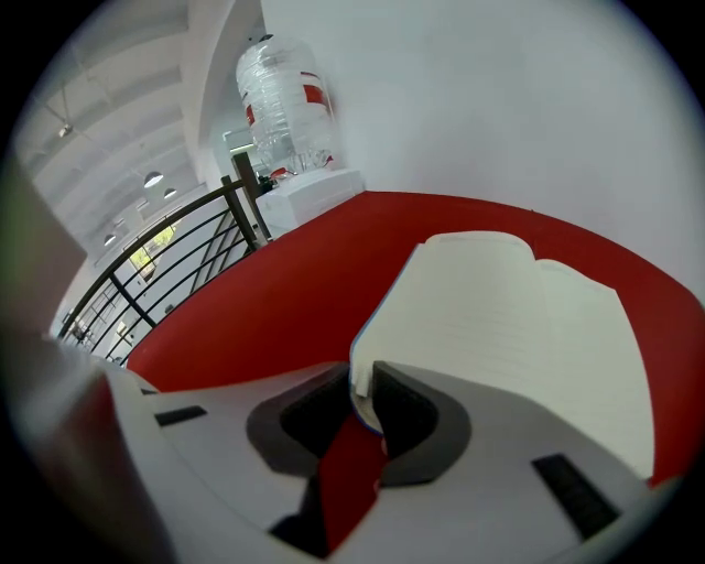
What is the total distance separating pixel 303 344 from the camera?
0.15 meters

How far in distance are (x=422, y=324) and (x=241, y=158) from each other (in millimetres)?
2111

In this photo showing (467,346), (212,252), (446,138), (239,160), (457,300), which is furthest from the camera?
(212,252)

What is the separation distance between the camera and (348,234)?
0.30 meters

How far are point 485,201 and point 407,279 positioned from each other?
35.4cm

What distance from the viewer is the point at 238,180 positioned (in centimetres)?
138.5

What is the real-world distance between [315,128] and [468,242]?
53.3 centimetres

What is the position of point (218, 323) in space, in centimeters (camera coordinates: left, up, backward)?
(19.1, -5.9, -19.0)

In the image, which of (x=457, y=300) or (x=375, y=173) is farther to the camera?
(x=375, y=173)

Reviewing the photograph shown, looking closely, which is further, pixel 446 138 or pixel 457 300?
pixel 446 138

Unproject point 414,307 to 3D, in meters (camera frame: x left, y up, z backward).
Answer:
(-0.054, -0.024, -0.146)

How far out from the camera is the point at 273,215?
481 millimetres

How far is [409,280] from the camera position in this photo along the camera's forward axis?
6.67 inches

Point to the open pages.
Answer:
(518, 321)

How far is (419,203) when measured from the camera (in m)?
0.36

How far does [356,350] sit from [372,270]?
0.348ft

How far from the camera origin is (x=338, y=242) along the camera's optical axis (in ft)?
0.93

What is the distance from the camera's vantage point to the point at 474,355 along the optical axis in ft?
0.37
